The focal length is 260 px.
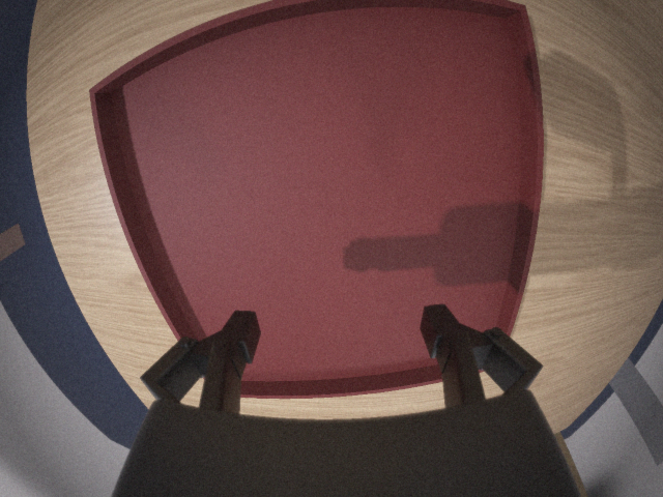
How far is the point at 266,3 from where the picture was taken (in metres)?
0.079

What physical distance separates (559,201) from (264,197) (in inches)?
7.61

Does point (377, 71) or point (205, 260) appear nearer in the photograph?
point (377, 71)

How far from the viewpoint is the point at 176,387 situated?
74mm

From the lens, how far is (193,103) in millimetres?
112

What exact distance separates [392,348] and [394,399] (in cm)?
8.1

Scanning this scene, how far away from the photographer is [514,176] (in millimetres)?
125

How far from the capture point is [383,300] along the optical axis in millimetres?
163

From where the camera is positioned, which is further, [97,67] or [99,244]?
[99,244]

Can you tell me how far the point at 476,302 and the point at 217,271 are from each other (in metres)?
0.176

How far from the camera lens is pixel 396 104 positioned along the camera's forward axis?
113 mm

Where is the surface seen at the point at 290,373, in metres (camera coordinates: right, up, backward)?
(-0.034, -0.102, -0.198)

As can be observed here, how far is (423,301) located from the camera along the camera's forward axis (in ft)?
0.537

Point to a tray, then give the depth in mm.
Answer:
(332,180), 131 mm

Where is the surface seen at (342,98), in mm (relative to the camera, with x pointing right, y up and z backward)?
(5, 72, -113)

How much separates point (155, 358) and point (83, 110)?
9.12 inches

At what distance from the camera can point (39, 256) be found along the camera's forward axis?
1034 millimetres
